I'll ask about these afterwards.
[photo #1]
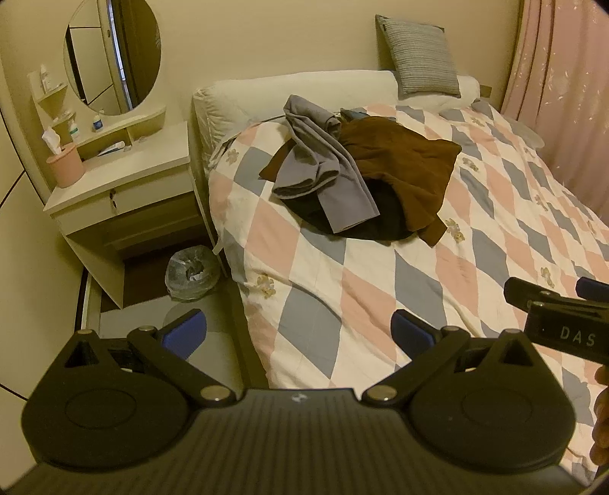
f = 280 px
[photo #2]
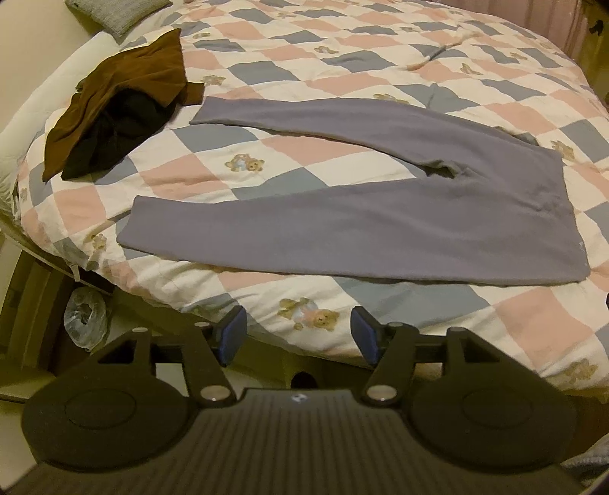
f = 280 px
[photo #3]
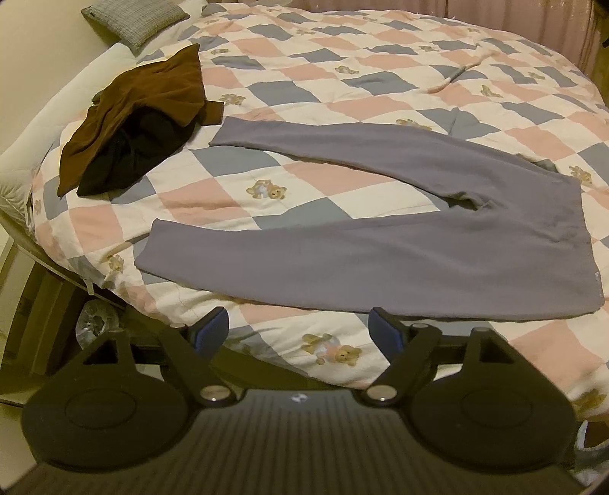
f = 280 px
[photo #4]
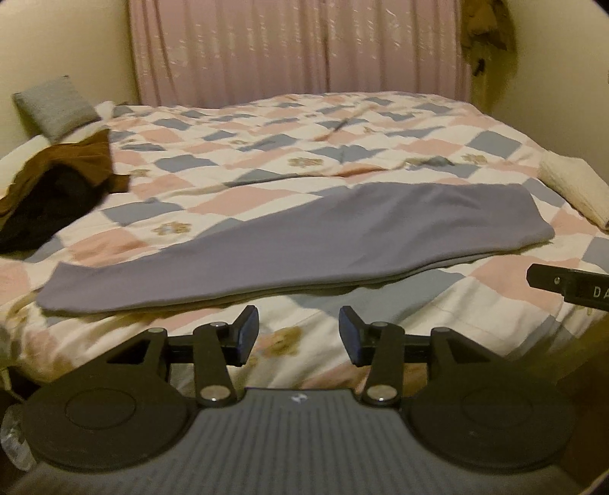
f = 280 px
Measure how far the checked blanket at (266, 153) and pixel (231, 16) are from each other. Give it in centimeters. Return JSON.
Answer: {"answer_cm": 154.5}
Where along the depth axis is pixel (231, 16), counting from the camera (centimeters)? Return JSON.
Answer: {"answer_cm": 145.0}
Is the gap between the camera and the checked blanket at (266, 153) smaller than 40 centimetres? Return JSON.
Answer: {"answer": false}
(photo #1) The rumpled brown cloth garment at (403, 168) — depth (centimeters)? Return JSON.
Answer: {"answer_cm": 62.2}
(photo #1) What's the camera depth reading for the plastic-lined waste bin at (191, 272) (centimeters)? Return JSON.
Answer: {"answer_cm": 112.6}
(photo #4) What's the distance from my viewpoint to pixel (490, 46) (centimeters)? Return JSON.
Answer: {"answer_cm": 136.6}
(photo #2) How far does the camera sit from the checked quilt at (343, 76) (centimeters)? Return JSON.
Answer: {"answer_cm": 60.9}
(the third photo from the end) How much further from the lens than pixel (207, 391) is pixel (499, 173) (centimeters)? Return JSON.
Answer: {"answer_cm": 34.5}
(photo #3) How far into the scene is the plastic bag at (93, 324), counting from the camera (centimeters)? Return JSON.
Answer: {"answer_cm": 89.8}
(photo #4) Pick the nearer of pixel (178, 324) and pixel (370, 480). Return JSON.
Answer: {"answer": "pixel (370, 480)"}
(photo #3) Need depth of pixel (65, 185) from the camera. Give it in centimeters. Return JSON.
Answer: {"answer_cm": 53.4}
